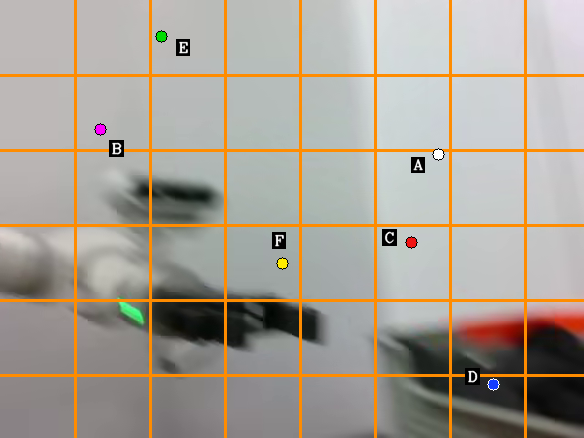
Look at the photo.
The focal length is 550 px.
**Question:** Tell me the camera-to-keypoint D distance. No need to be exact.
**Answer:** That's 39 cm.

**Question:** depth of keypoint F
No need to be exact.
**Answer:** Close to 87 cm.

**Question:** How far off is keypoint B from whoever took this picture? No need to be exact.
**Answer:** It's 76 cm away.

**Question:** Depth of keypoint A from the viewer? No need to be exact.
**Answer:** Maybe 77 cm.

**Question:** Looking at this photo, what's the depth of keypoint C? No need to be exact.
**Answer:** It's about 83 cm away.

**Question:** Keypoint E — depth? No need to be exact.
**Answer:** Depth: 82 cm.

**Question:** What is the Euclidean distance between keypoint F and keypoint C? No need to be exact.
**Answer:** Roughly 20 cm.

